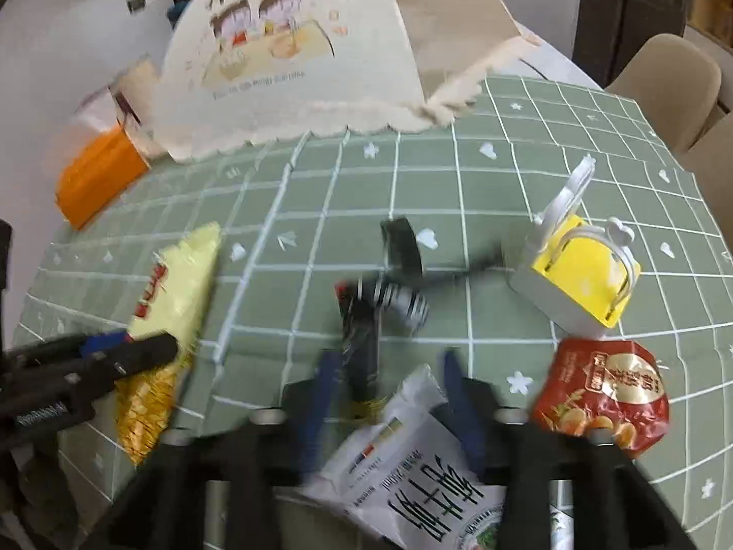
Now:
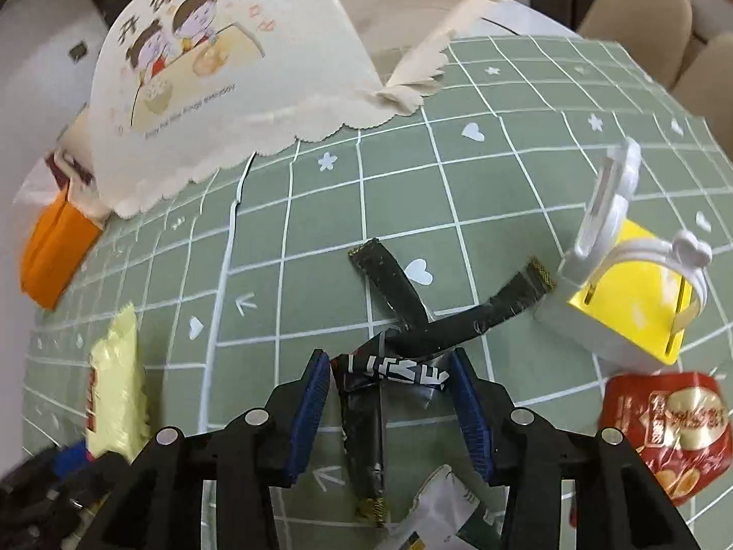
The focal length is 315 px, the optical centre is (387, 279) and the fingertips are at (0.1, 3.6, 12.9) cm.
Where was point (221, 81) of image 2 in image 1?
[292, 66]
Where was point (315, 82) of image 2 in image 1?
[371, 86]
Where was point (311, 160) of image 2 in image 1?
[358, 147]
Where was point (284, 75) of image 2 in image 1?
[346, 75]
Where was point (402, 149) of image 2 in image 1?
[431, 153]
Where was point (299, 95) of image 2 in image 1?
[355, 94]
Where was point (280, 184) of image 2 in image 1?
[330, 159]
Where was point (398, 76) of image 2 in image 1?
[438, 96]
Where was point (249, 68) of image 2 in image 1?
[319, 62]
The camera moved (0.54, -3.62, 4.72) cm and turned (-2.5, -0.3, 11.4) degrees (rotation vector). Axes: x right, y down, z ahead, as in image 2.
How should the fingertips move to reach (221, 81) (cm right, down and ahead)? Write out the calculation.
In image 1: (292, 66)
Lens distortion: too large to triangulate
Estimated depth ~ 20.6 cm
Right of the camera ~ -14.6 cm
Down from the camera ~ -17.3 cm
Offset = (right, down, depth) - fingertips = (-14.6, -17.3, 20.6) - (0.1, 3.6, 12.9) = (-14.7, -20.9, 7.7) cm
Would closing now pinch that exact spot? no
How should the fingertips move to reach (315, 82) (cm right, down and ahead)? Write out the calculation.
In image 1: (371, 86)
Lens distortion: too large to triangulate
Estimated depth ~ 21.5 cm
Right of the camera ~ -5.9 cm
Down from the camera ~ -16.0 cm
Offset = (right, down, depth) - fingertips = (-5.9, -16.0, 21.5) - (0.1, 3.6, 12.9) = (-6.0, -19.6, 8.6) cm
Would closing now pinch that exact spot? no
